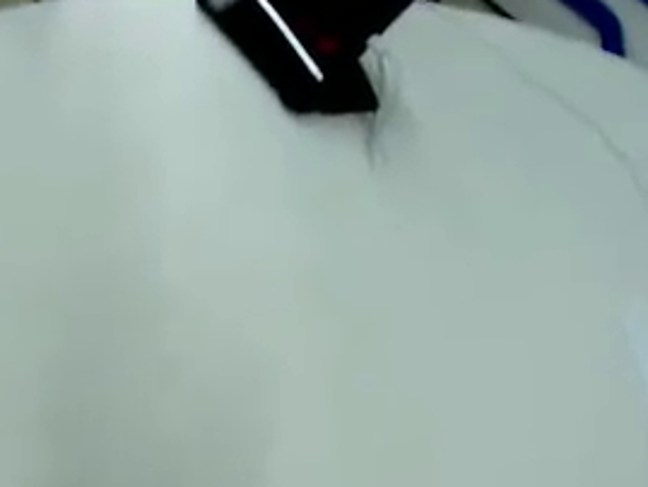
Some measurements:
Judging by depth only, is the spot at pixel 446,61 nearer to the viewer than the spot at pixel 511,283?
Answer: Nope
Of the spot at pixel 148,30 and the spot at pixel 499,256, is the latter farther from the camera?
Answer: Nope
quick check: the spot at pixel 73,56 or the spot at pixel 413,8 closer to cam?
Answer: The spot at pixel 73,56
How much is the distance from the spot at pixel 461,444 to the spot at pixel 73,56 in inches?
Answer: ~15.9 in
